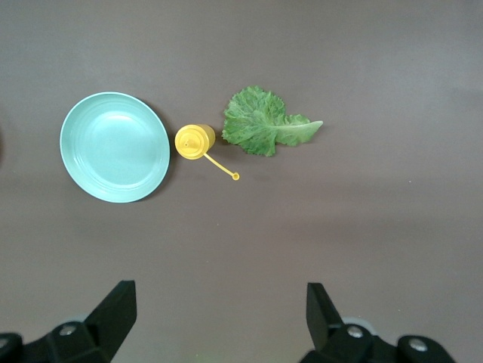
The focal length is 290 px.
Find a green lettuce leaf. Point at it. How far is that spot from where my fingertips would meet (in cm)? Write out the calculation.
Where the fingertips would meet: pixel (224, 289), depth ≈ 16.4 cm
Green lettuce leaf: pixel (257, 122), depth ≈ 51.9 cm
Forward = object depth − fingertip depth = 51.9 − 16.4 = 35.5 cm
Right of the fingertips ≈ 3.6 cm
Down from the fingertips ≈ -16.6 cm
Total distance = √(forward² + right² + down²) = √(35.5² + 3.6² + (-16.6)²) = 39.4 cm
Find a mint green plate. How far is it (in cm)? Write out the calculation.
Pixel: (115, 143)
Opposite edges: (114, 92), (114, 202)
Size in the image = 202 − 92 = 110 px
True size ≈ 19.8 cm
Depth = focal length × true size ÷ size in the image = 290 × 19.8 ÷ 110 = 52.2 cm
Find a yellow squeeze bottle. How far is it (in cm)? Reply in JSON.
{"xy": [195, 139], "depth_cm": 39.5}
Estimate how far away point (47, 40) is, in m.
0.507
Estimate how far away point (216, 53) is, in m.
0.510
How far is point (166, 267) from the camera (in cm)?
60.0
